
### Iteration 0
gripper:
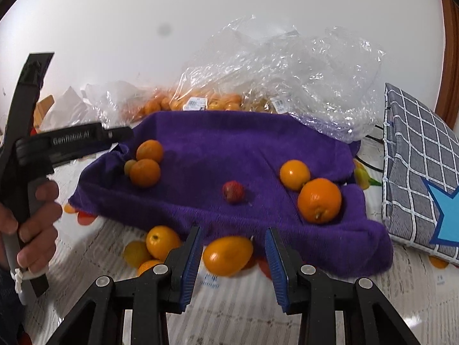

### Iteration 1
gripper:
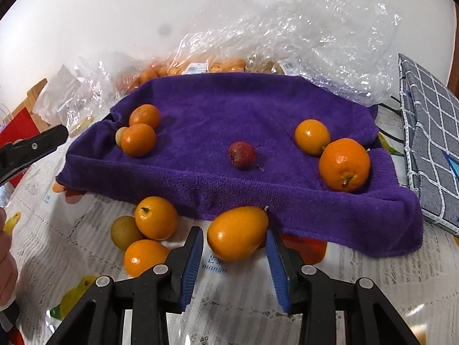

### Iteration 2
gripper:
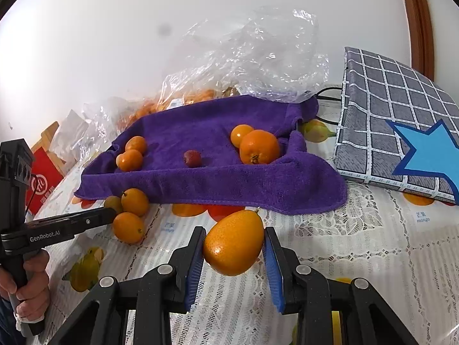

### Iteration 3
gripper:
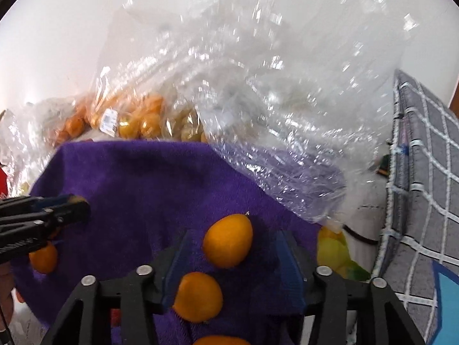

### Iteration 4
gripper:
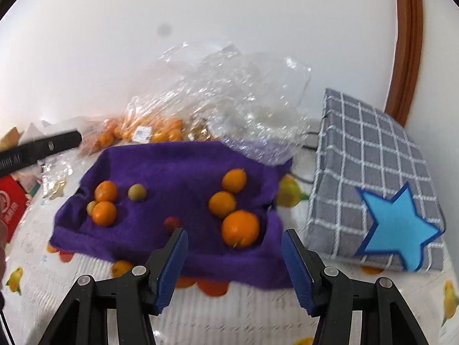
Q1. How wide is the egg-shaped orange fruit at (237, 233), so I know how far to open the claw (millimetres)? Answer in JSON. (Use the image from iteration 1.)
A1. {"result_mm": 38}

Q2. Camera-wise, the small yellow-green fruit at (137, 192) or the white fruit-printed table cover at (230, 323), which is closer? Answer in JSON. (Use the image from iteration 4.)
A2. {"result": "white fruit-printed table cover"}

